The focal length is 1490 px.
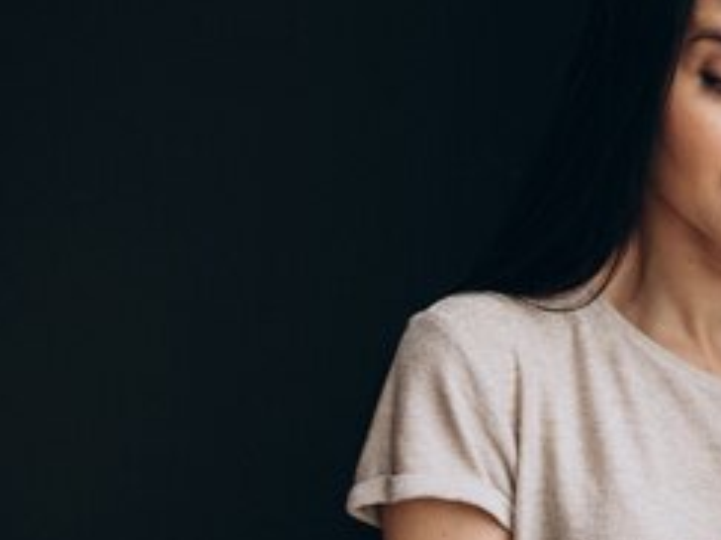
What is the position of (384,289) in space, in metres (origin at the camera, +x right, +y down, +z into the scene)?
(0.03, 0.02, 1.54)

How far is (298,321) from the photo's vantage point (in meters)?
1.56

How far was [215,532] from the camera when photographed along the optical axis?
1.59 meters

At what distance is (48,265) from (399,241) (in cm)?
39

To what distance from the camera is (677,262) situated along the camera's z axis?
112 centimetres

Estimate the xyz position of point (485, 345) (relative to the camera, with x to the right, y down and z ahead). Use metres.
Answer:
(0.09, 0.06, 1.11)

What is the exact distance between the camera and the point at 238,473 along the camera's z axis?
1.58m

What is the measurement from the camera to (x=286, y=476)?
5.15 feet

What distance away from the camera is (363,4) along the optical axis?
153 centimetres

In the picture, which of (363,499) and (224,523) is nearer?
(363,499)

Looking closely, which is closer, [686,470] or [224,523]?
[686,470]

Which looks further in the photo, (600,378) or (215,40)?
(215,40)

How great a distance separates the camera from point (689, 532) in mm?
1057

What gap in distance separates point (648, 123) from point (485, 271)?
0.65 ft

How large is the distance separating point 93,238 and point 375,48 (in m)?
0.37

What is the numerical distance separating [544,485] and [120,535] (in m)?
0.68

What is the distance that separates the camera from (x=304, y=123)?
5.08 ft

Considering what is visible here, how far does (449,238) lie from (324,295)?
14 cm

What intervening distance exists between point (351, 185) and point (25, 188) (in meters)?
0.37

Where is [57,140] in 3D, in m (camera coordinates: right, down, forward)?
(-0.32, -0.14, 1.63)

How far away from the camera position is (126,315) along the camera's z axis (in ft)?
5.29
